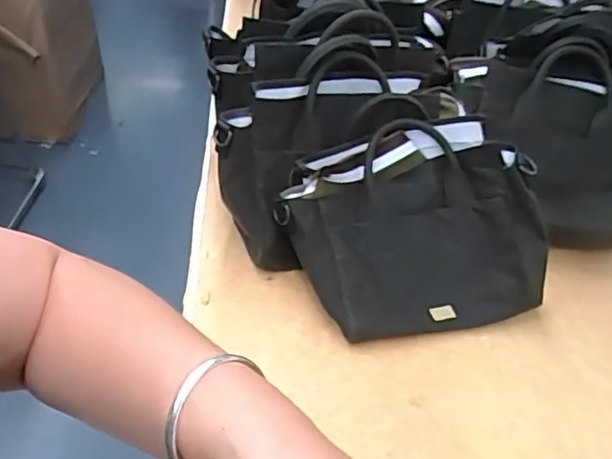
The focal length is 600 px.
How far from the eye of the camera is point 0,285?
0.980ft

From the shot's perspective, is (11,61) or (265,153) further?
(11,61)

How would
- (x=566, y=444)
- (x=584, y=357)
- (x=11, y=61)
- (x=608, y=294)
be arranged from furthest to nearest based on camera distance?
1. (x=11, y=61)
2. (x=608, y=294)
3. (x=584, y=357)
4. (x=566, y=444)

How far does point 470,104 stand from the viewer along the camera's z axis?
75.8 centimetres

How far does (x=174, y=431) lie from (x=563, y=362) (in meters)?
0.529

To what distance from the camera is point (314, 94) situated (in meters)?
0.694

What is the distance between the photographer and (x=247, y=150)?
2.211ft

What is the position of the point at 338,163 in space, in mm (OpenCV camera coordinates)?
(36, -74, 675)

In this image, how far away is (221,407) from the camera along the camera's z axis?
0.249 metres

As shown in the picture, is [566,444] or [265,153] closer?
[566,444]

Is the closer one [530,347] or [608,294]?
[530,347]

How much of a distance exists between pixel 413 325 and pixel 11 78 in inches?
62.56

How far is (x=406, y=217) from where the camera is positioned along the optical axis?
2.307 feet

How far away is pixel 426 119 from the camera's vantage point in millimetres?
698

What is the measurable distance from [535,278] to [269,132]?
0.348 meters

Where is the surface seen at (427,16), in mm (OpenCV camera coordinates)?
(178, -311, 881)

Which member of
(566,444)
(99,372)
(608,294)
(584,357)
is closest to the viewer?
(99,372)

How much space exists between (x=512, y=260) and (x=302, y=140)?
0.917 feet

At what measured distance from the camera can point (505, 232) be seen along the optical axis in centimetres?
69.4

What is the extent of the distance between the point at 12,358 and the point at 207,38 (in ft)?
1.826

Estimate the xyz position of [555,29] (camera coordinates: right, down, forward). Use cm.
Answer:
(31.5, -25.3, 76.1)

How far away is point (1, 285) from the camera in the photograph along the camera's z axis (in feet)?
0.981
